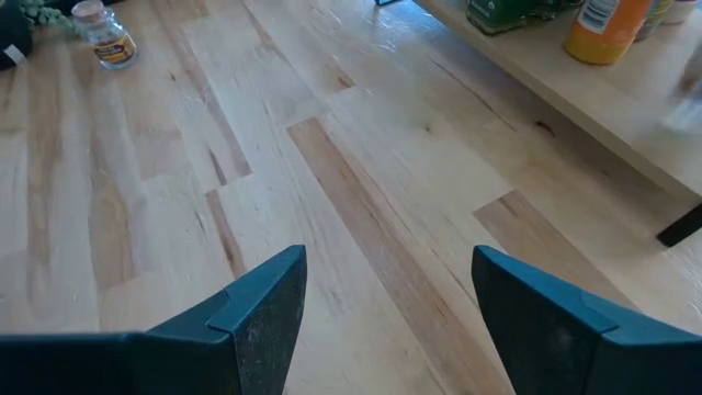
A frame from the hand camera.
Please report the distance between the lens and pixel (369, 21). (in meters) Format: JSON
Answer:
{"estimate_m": 0.431}
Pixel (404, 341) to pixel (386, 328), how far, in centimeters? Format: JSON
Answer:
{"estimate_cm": 1.3}
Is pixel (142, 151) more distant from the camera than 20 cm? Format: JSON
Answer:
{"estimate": true}
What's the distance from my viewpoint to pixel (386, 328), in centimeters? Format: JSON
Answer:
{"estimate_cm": 22.5}
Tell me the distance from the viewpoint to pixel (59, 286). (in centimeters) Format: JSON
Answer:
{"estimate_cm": 25.2}
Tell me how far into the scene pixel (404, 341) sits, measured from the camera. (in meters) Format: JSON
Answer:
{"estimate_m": 0.220}
